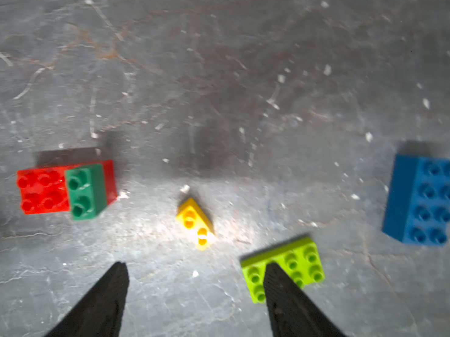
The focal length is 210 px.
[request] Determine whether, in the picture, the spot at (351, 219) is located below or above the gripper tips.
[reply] above
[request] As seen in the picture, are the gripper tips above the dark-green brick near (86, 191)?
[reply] no
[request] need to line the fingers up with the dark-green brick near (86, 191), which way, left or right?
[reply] left
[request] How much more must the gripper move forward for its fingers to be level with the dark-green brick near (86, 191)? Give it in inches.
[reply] 1.8 inches
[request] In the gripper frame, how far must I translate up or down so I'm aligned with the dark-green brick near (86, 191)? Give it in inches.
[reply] up by 0.4 inches
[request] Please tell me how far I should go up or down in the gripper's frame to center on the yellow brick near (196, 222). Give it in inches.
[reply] down by 0.9 inches
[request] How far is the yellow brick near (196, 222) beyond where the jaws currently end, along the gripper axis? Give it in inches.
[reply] 2.1 inches
